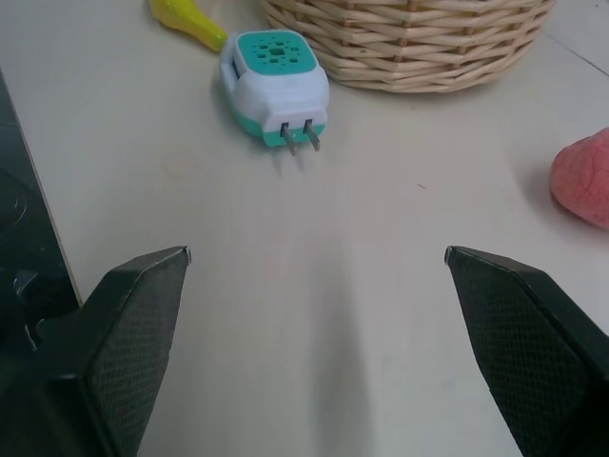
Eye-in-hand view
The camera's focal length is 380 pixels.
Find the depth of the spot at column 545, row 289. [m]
0.069 m
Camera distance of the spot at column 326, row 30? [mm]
222 mm
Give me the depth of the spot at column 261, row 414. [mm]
133 mm
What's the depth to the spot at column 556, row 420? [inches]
2.4 in
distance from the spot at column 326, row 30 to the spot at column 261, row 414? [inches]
8.1 in
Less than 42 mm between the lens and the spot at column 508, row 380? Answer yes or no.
No
